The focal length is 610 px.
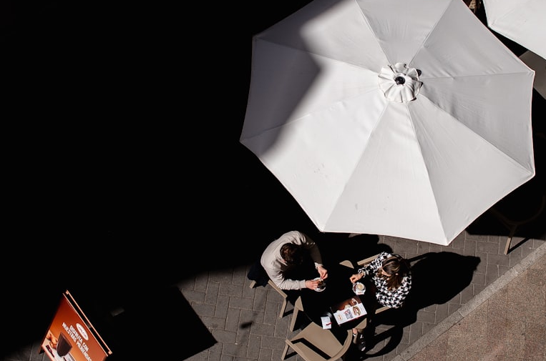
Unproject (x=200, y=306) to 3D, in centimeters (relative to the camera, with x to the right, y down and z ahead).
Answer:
(-100, 174, 840)

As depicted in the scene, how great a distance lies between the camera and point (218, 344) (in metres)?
8.25

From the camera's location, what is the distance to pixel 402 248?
8702mm

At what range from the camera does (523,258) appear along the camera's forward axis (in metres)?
8.85

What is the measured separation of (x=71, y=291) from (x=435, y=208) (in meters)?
4.80

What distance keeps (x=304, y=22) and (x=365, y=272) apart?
3242 millimetres

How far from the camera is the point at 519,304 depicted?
28.3ft

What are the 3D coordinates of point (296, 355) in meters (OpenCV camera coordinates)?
(0.32, 2.40, 8.24)

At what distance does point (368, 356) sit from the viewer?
8272 mm

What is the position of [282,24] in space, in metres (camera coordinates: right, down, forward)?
(0.11, -1.81, 7.09)

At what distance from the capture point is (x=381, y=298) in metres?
7.70

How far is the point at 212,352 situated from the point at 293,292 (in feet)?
4.58

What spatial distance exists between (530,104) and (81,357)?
20.0 ft

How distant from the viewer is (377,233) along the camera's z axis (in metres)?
6.40

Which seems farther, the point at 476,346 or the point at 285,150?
the point at 476,346

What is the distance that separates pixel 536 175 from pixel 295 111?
430cm

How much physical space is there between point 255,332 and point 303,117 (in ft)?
10.9

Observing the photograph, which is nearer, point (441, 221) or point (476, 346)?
point (441, 221)

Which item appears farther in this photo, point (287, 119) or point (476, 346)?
point (476, 346)

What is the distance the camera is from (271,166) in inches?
261

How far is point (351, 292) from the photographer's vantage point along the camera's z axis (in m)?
7.90
